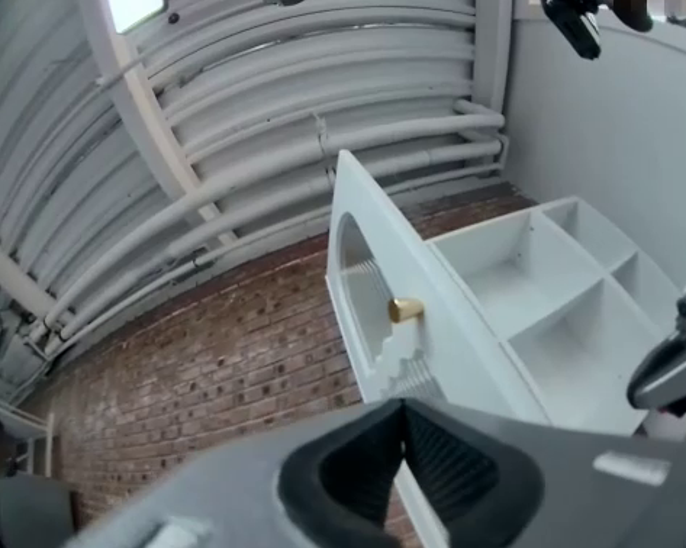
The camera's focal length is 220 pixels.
Find the depth of the point at (264,228). [inches]
Answer:
45.3 in.
distance from camera to the point at (241,247) (inches)?
Answer:
46.0 in.
whether the point at (315,267) is farther from the viewer than the point at (569,322)
Answer:
Yes.
